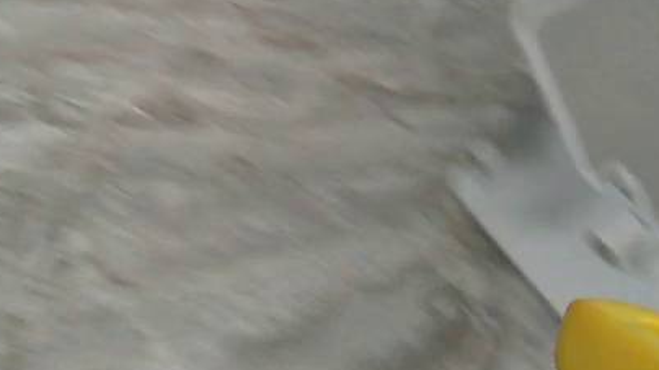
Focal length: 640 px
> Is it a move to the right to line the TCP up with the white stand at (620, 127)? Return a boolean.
True
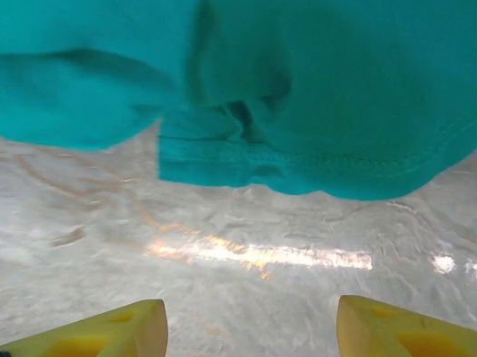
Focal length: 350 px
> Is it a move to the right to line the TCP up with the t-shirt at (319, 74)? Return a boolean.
True
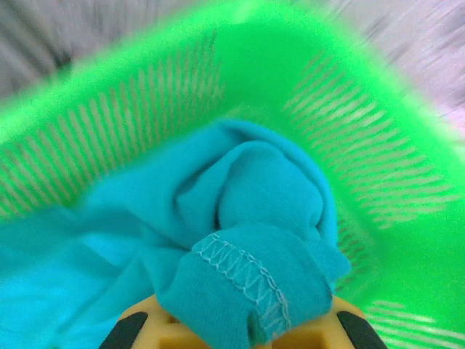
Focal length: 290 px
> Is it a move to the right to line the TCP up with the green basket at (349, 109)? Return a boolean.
True
